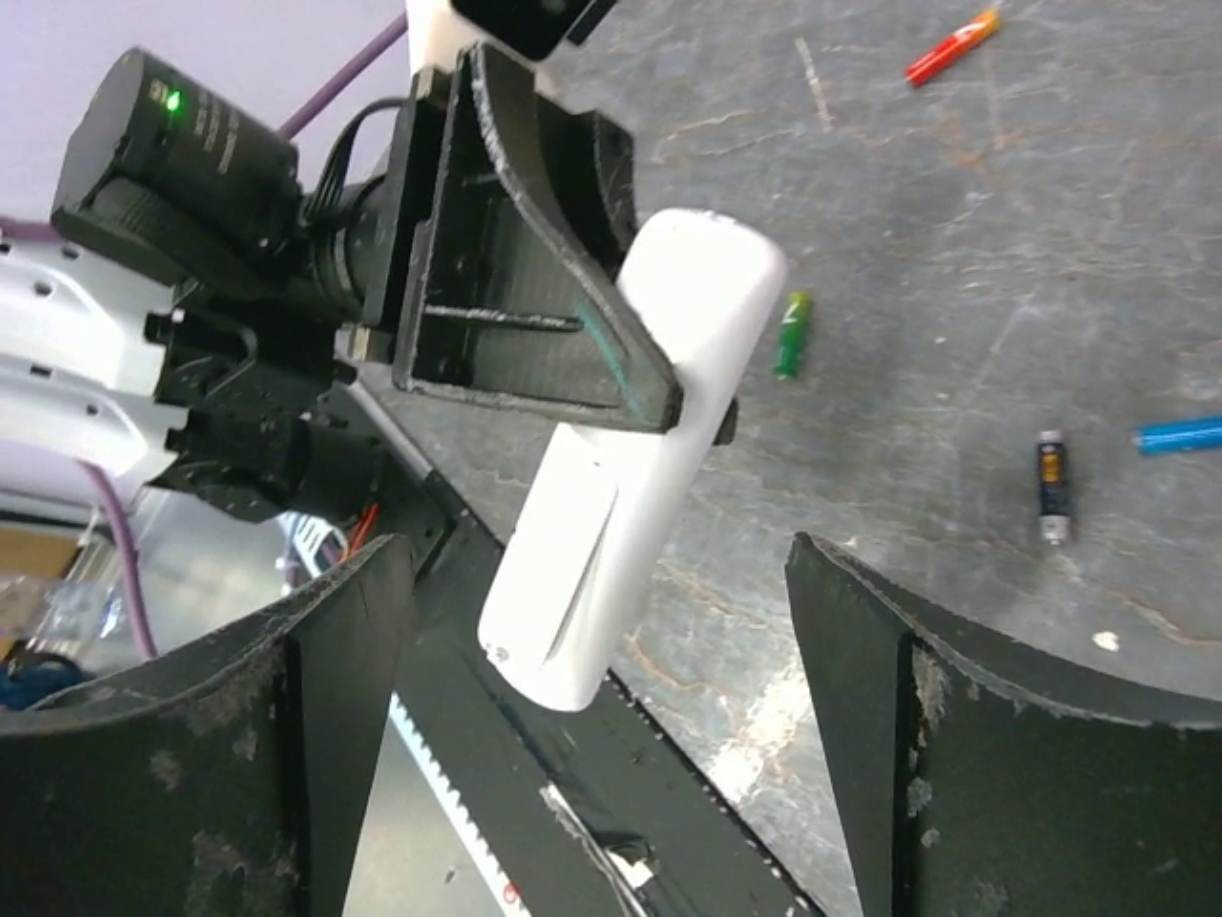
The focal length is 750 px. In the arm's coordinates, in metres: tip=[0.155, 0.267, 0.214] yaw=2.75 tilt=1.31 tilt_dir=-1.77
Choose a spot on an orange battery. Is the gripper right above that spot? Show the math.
Orange battery: at (974, 37)
Spot straight below the gripper: (890, 643)
Offset right in the image ≈ 0.083 m
Offset up in the image ≈ 0.268 m
Image right, in the arm's axes = (cos(yaw), sin(yaw)) = (cos(2.75), sin(2.75)) = (-0.924, 0.382)
Image up, in the arm's axes = (-sin(yaw), cos(yaw)) = (-0.382, -0.924)
Move = offset right · image right + offset up · image up = 0.083 · (-0.924, 0.382) + 0.268 · (-0.382, -0.924) = (-0.179, -0.216) m
Goal = tip + move = (0.155, 0.267) + (-0.179, -0.216) = (-0.024, 0.051) m
Distance to move = √((-0.179)² + (-0.216)²) = 0.281 m
Lined up (within 0.02 m)? 0.281 ≥ 0.02, so no
